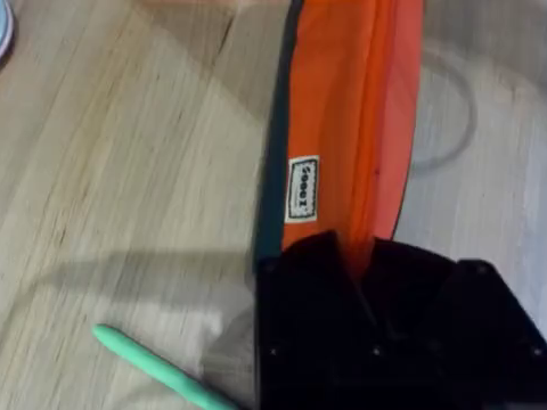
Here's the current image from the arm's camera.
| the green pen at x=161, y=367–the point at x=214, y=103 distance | 16.8 centimeters |
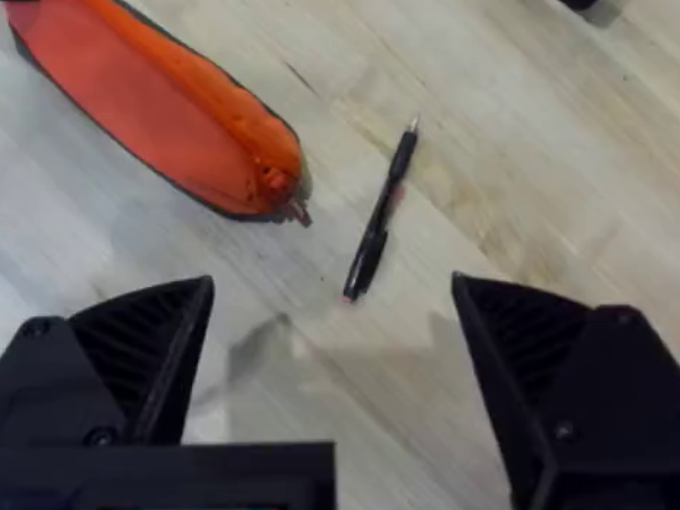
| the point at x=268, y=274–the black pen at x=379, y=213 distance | 8.9 centimeters |
